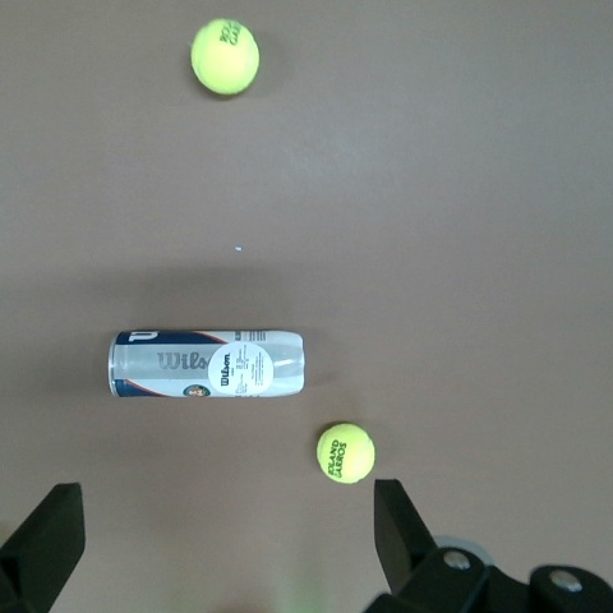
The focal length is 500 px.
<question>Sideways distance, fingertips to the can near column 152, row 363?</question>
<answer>Roughly 4.1 inches to the left for the can near column 152, row 363.</answer>
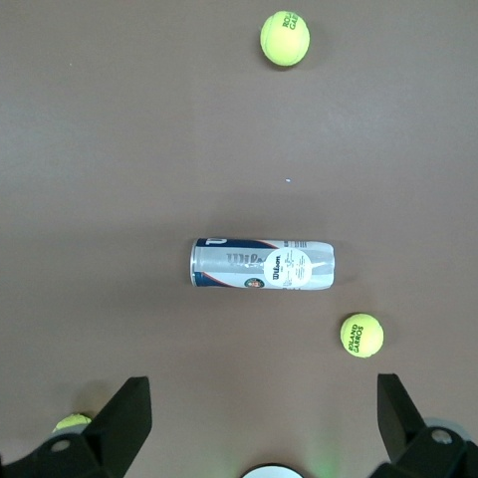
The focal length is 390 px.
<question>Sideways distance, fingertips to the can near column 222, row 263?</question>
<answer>Roughly 3.3 inches to the left for the can near column 222, row 263.</answer>
